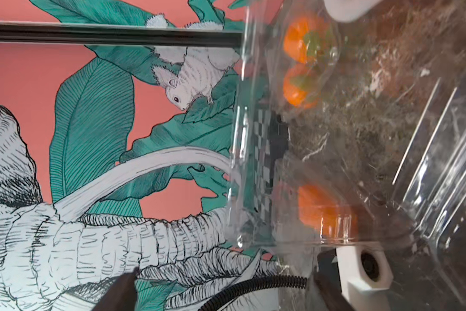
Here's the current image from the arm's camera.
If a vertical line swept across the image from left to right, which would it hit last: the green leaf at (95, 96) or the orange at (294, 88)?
The orange.
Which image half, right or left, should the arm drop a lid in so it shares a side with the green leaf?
Left.
